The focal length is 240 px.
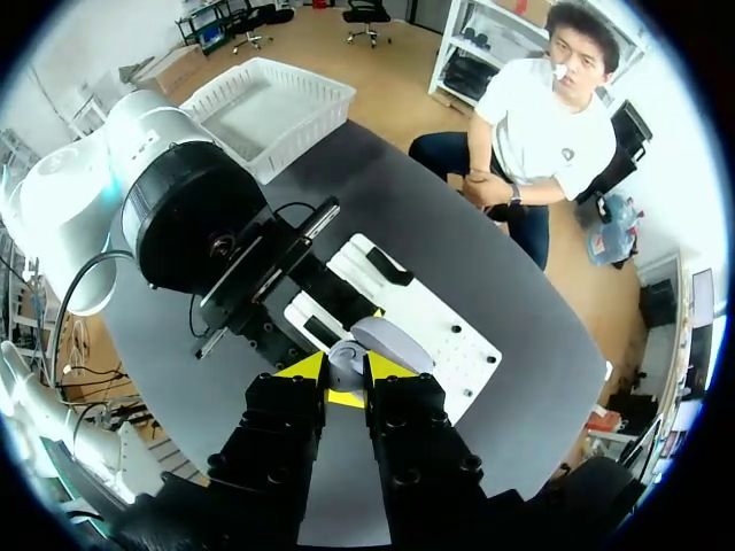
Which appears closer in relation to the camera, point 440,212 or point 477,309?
point 477,309

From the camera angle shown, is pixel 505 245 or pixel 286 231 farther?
pixel 505 245

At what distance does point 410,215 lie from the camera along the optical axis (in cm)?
37.2

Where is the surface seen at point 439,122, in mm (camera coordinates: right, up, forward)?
(602, 1030, 1424)

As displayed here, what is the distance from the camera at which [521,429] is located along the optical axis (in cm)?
27.7

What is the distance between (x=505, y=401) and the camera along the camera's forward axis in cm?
29.4

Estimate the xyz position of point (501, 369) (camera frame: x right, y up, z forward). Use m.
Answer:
(0.232, -0.160, 0.309)

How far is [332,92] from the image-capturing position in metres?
0.382

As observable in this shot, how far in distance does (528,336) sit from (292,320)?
15.06 inches

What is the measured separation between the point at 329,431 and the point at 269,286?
26.0 centimetres

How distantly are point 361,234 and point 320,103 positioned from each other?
31.5cm

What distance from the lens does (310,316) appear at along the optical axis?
0.969 feet

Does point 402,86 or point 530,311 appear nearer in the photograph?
point 530,311

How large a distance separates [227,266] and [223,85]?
22.51 inches

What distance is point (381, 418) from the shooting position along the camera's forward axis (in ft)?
0.221

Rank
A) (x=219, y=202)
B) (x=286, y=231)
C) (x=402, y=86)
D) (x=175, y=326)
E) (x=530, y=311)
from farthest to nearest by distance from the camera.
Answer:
(x=402, y=86) → (x=530, y=311) → (x=175, y=326) → (x=286, y=231) → (x=219, y=202)

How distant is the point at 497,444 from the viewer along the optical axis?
0.893 ft

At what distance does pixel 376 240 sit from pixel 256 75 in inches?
21.30

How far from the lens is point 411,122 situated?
4.616 ft

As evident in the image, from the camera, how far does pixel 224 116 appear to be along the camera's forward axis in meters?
0.434

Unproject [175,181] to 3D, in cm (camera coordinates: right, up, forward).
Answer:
(-6.3, 3.0, 6.4)

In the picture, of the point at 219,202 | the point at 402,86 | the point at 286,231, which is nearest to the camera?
the point at 219,202

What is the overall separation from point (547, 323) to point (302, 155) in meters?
0.540
